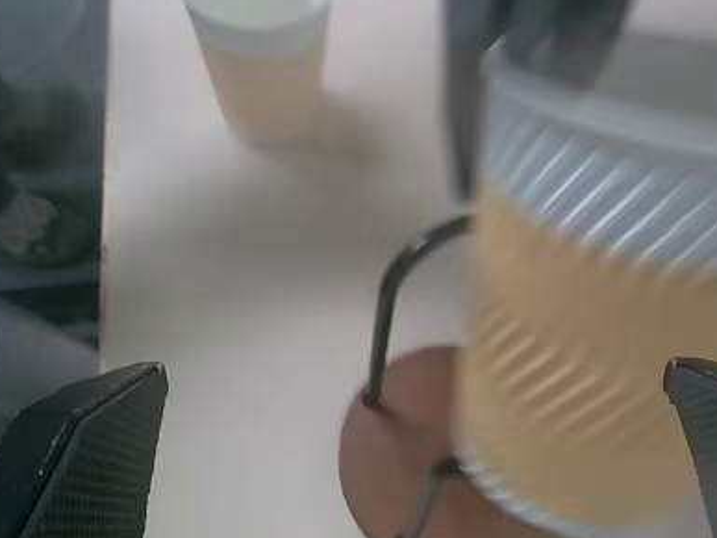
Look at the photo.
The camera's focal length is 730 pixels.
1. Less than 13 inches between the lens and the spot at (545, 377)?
yes
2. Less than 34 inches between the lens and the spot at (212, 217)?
yes
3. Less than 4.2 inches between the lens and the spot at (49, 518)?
yes
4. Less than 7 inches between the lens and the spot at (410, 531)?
no
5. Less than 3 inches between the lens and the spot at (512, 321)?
no
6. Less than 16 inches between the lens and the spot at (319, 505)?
yes
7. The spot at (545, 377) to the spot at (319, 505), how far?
6.8 inches
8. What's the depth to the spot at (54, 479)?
2.6 inches
